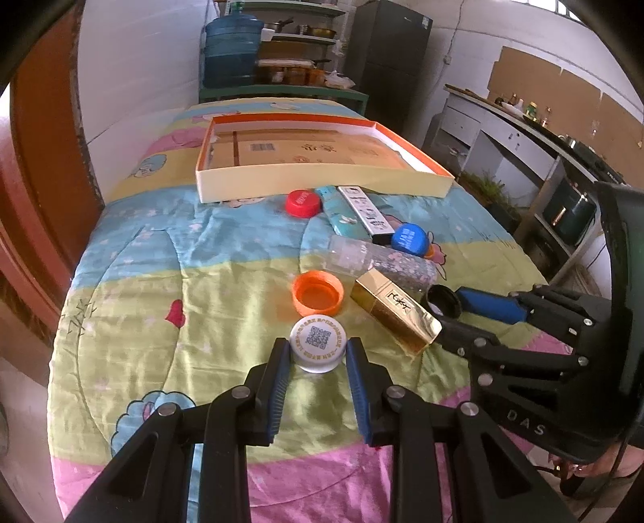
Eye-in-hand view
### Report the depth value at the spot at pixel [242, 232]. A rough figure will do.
~0.18m

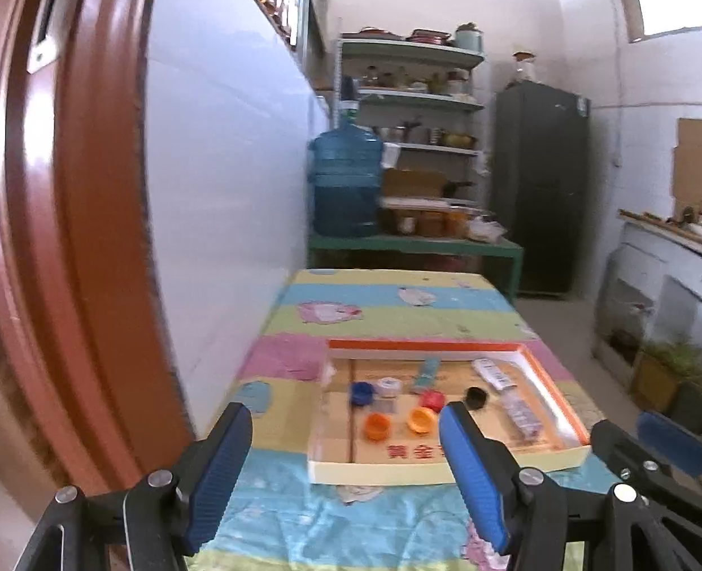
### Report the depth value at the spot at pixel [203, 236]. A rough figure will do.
~0.35m

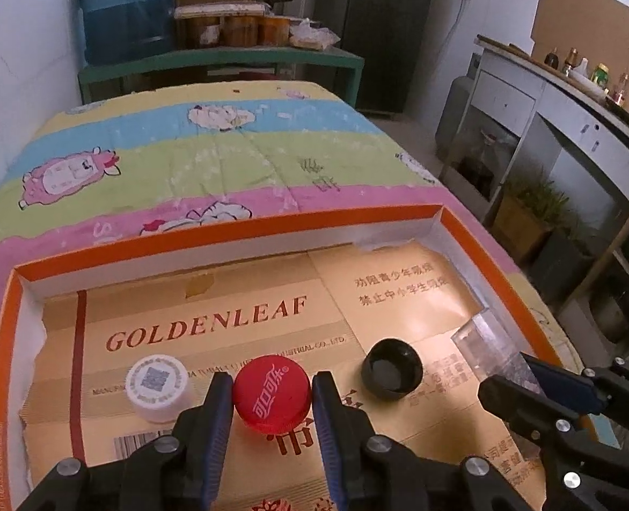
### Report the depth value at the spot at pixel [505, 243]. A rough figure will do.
~1.18m

